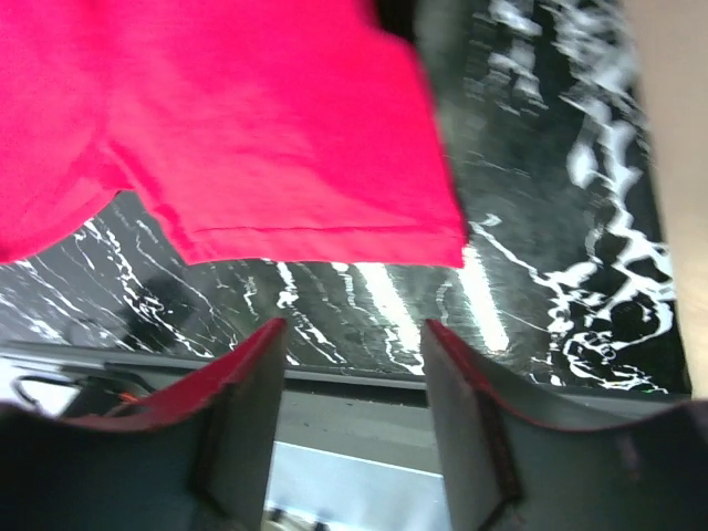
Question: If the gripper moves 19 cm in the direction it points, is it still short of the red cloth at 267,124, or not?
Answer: no

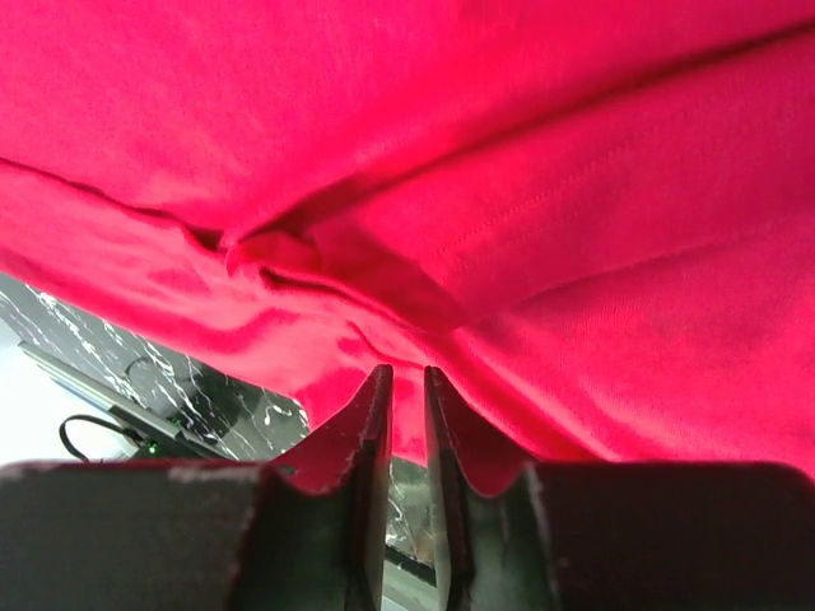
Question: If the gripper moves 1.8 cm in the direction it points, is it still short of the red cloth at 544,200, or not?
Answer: no

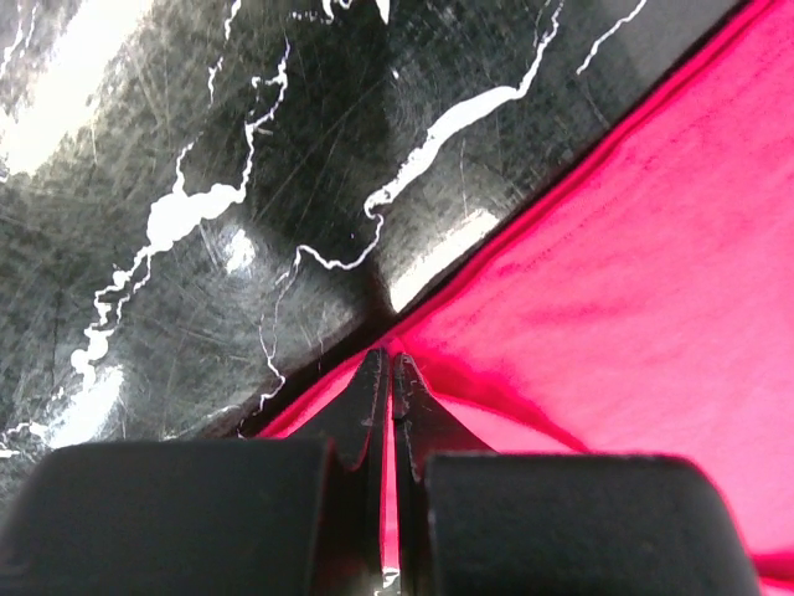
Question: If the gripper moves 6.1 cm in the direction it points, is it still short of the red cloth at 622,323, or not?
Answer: no

